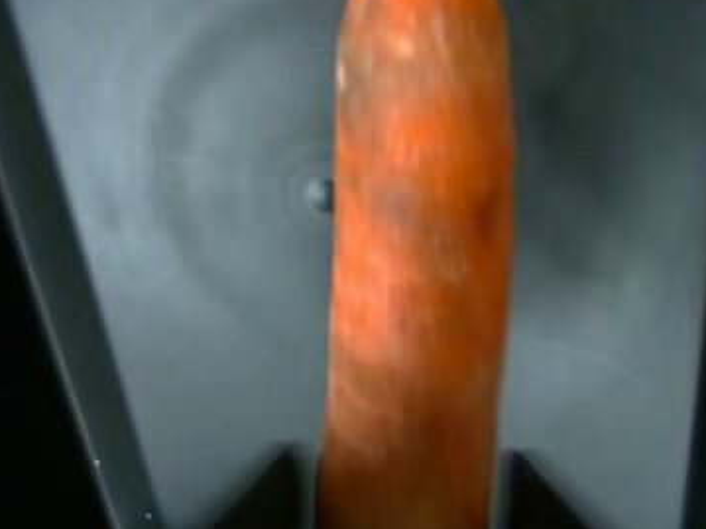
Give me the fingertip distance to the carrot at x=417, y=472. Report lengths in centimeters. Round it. 2
